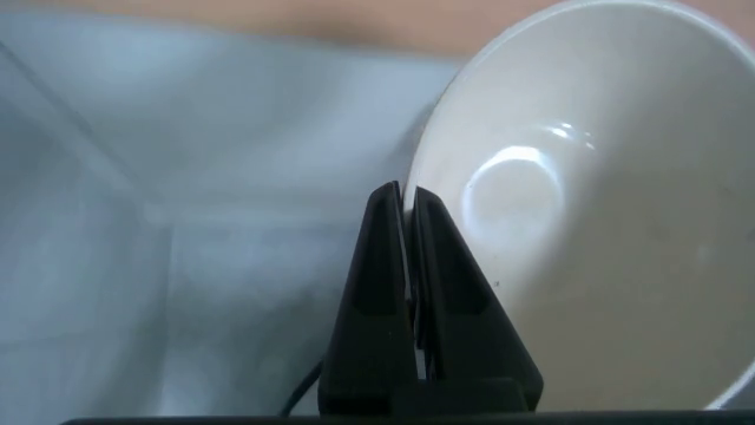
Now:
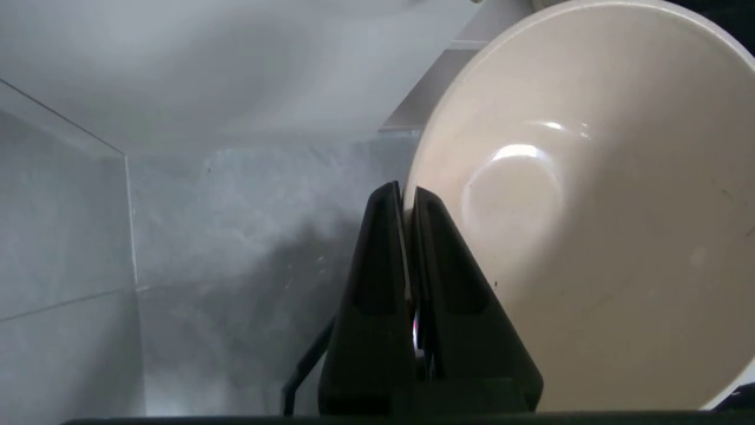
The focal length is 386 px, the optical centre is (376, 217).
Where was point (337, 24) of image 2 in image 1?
[344, 171]
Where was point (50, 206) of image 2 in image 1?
[134, 257]
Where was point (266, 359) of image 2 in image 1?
[261, 394]
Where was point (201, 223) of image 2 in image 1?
[224, 276]
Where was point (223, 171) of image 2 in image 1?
[247, 237]
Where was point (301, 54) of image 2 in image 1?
[321, 181]
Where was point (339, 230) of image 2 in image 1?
[332, 291]
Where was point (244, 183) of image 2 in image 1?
[262, 247]
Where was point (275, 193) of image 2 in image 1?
[285, 257]
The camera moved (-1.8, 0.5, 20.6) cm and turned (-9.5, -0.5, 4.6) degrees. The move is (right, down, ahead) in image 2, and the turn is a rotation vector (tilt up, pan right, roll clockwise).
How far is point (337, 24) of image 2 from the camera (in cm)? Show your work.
In image 1: (344, 171)
Lens distortion: small
Corrected for the turn = (344, 171) rotated by (9.5, 0.5, -4.6) degrees = (340, 107)
Parallax in y = 107 - 24 = 83 px
Pixels from centre = 107 - 217 = -110 px
Depth = (focal length · move down - pixels from centre · move ahead) / parallax = (386 · 0.5 - (-110) · 20.6) / 83 = (193 - (-2266)) / 83 = 2459 / 83 = 29.6 cm
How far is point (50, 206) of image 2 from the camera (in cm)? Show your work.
In image 1: (134, 257)
Lens distortion: small
Corrected for the turn = (134, 257) rotated by (9.5, 0.5, -4.6) degrees = (142, 212)
Parallax in x = 142 - 50 = 92 px
Pixels from centre = 142 - 376 = -234 px
Depth = (focal length · move right - pixels from centre · move ahead) / parallax = (386 · (-1.8) - (-234) · 20.6) / 92 = (-694.8 - (-4820.4)) / 92 = 4125.6 / 92 = 44.8 cm
